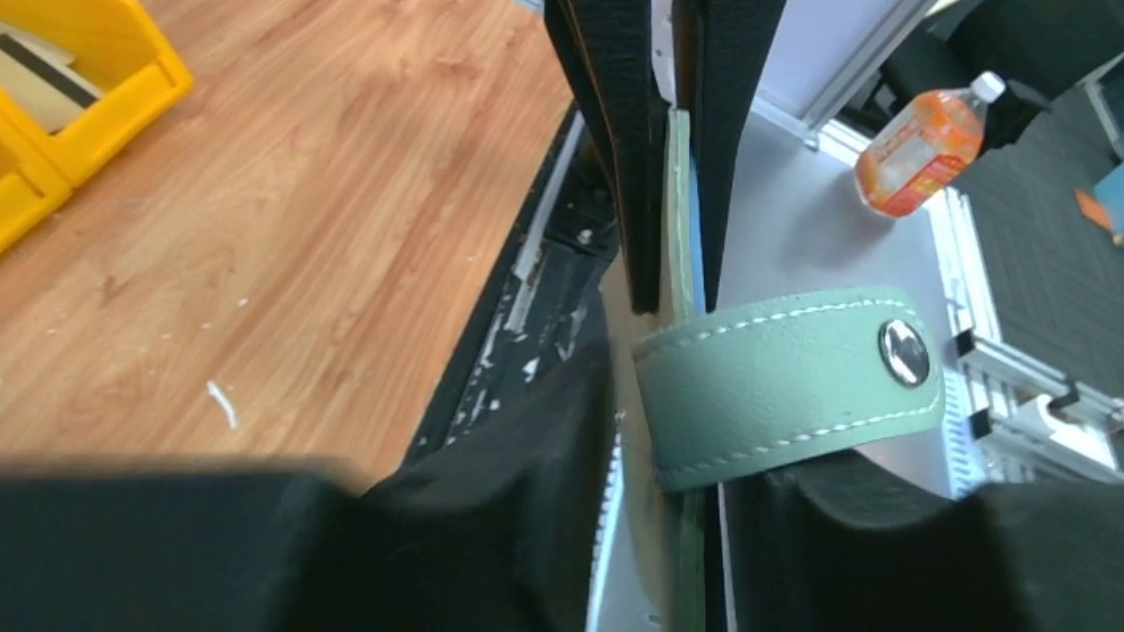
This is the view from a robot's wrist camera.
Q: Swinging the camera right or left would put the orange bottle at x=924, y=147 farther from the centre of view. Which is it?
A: Left.
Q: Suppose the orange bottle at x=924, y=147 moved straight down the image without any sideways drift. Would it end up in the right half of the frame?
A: Yes.
